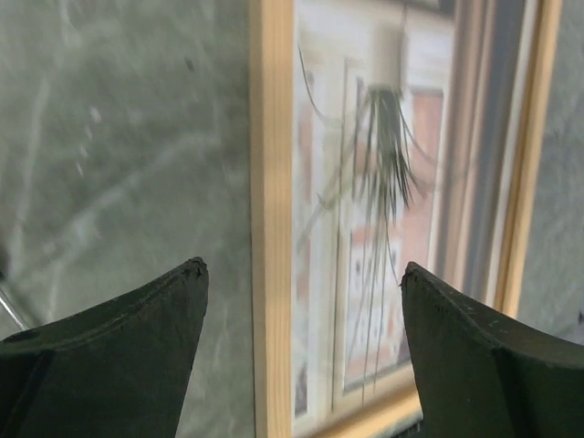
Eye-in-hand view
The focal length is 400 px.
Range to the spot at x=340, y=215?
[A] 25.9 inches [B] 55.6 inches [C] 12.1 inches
C
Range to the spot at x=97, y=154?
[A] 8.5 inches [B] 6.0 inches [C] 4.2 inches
A
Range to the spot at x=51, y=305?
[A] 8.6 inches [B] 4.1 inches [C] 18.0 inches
A
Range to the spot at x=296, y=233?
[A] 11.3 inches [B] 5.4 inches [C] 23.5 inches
A
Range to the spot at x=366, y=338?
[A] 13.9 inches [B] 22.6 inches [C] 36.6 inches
A
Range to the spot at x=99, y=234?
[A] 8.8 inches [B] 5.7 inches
A
